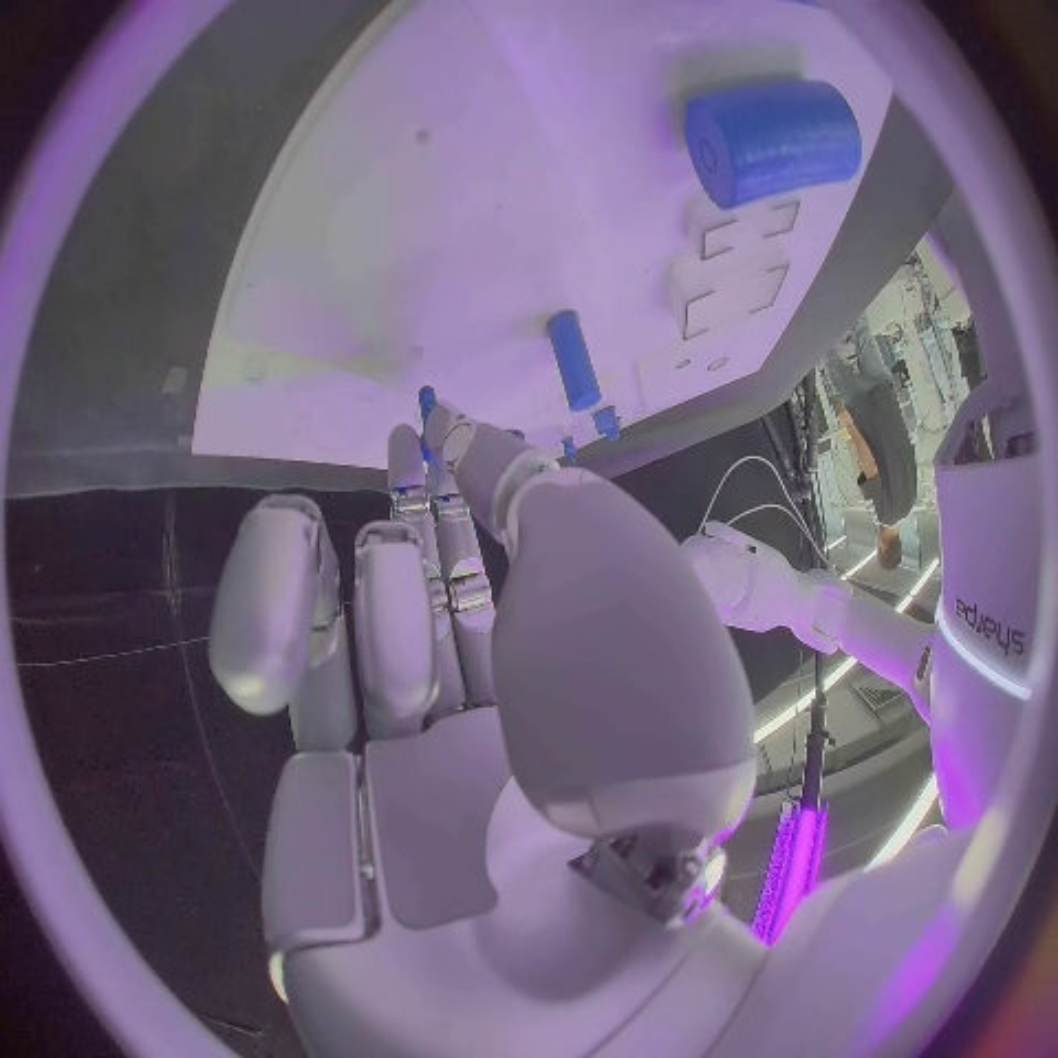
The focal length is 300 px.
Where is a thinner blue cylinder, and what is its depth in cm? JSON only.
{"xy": [563, 329], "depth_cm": 13.4}
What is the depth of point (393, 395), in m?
0.17
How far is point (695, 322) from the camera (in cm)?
14.3
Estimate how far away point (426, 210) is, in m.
0.08
